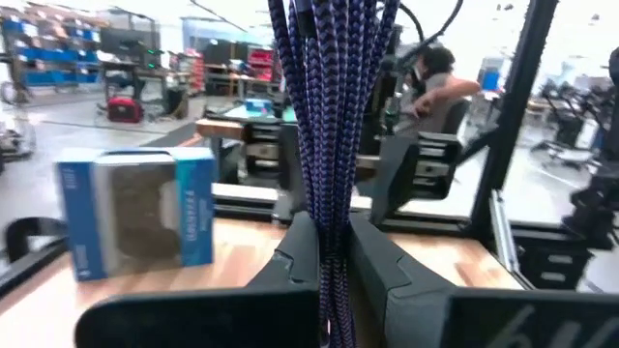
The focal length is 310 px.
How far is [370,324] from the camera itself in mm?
67

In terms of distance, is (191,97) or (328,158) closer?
(328,158)

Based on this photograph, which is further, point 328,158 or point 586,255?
point 586,255

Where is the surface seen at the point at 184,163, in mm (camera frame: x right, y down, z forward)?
(-171, -17, 419)

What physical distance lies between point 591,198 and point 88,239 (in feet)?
2.815

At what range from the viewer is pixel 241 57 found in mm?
4521

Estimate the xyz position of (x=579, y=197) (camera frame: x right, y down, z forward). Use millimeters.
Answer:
(543, 43, 626)

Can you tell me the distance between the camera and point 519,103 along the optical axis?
544mm

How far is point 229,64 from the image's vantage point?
4.546 meters

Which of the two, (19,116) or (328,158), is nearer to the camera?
(328,158)

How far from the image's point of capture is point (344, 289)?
0.310 feet

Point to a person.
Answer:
(440, 81)

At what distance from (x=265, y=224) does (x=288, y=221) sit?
1.79 inches

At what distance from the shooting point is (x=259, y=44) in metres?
4.482

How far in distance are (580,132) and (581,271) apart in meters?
5.046

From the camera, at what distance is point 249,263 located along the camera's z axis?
0.483 metres

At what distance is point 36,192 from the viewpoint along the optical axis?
7.268 ft

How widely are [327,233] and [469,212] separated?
0.651m
